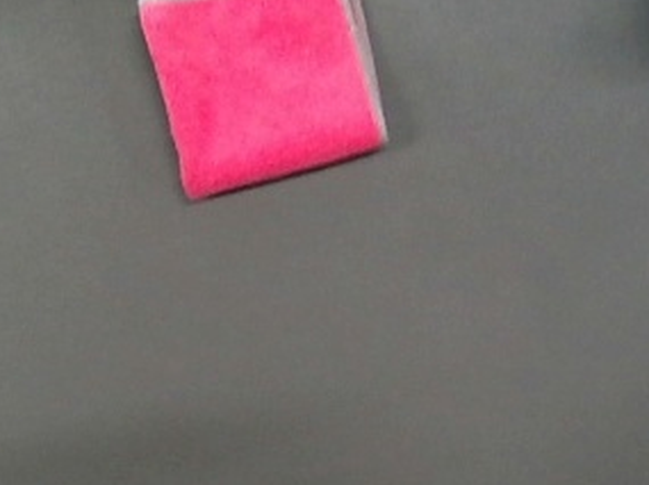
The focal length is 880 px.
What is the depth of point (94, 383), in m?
0.551
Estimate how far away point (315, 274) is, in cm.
53.2
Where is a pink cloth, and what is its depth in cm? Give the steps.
Position in the image: (258, 39)
Endpoints: (162, 93), (365, 41)
Size in the image = √((365 - 162)² + (93 - 41)²) = 210 px
Real size ≈ 11.7 cm
Depth = focal length · real size / size in the image = 880 · 11.7 / 210 = 49.0 cm
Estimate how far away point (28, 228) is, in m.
0.535
